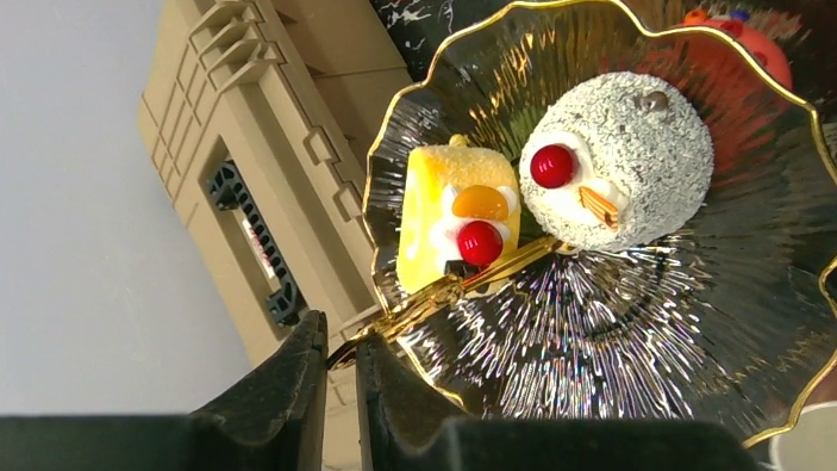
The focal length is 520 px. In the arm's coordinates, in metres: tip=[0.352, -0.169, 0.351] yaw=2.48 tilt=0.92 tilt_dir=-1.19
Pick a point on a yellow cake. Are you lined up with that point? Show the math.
Yellow cake: at (449, 211)
Where the gripper would land, going straight down: (442, 275)
Gap right in the image ~ -0.005 m
Gap up in the image ~ 0.021 m
Image right, in the arm's axes = (cos(yaw), sin(yaw)) = (cos(2.48), sin(2.48)) = (-0.789, 0.614)
Image up, in the arm's axes = (-sin(yaw), cos(yaw)) = (-0.614, -0.789)
Move = gap right * image right + gap up * image up = -0.005 * (-0.789, 0.614) + 0.021 * (-0.614, -0.789) = (-0.009, -0.020) m
Goal = tip + move = (0.352, -0.169) + (-0.009, -0.020) = (0.343, -0.189) m
Distance to move = sqrt((-0.009)**2 + (-0.020)**2) = 0.022 m
Lined up (within 0.02 m)? 0.022 >= 0.02, so no
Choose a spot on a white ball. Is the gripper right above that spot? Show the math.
White ball: at (628, 157)
Where the gripper would land, going straight down: (442, 275)
Gap right in the image ~ 0.038 m
Gap up in the image ~ 0.044 m
Image right, in the arm's axes = (cos(yaw), sin(yaw)) = (cos(2.48), sin(2.48)) = (-0.789, 0.614)
Image up, in the arm's axes = (-sin(yaw), cos(yaw)) = (-0.614, -0.789)
Move = gap right * image right + gap up * image up = 0.038 * (-0.789, 0.614) + 0.044 * (-0.614, -0.789) = (-0.057, -0.011) m
Goal = tip + move = (0.352, -0.169) + (-0.057, -0.011) = (0.295, -0.180) m
Distance to move = sqrt((-0.057)**2 + (-0.011)**2) = 0.058 m
Lined up (within 0.02 m)? 0.058 >= 0.02, so no
